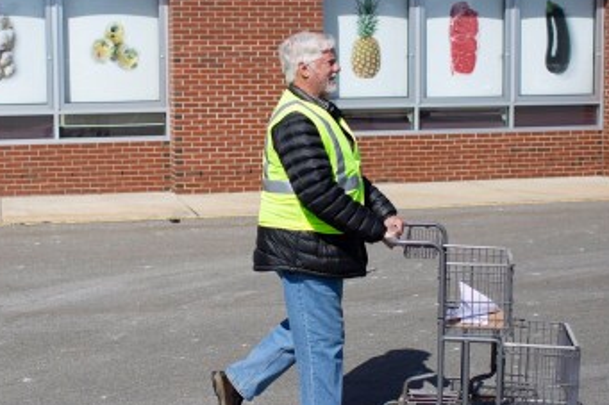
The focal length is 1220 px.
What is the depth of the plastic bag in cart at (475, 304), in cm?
542.2
